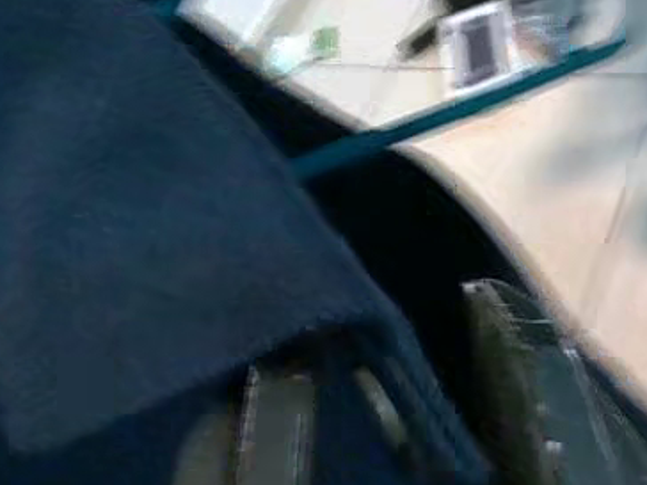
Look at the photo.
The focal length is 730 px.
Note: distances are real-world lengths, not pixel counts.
**Any idea how far point (x=263, y=272) is from point (x=71, y=116)?**
Approx. 36 mm.

**Give the depth of point (x=71, y=116) relative to the camera.**
Approx. 97 mm.

**what depth is point (x=84, y=77) at**
Approx. 98 mm.

**What is the distance between the camera and point (x=441, y=404)?**
Approx. 80 mm.

**What's the straight distance from point (x=84, y=77) over to point (x=25, y=111)?**
Approx. 9 mm.

**Range to point (x=263, y=272)?**
Approx. 84 mm.

**Please report the distance between the lens and point (x=301, y=381).**
Approx. 79 mm.

**Please tell me the depth of point (x=25, y=111) as seen from the camera.**
Approx. 99 mm.

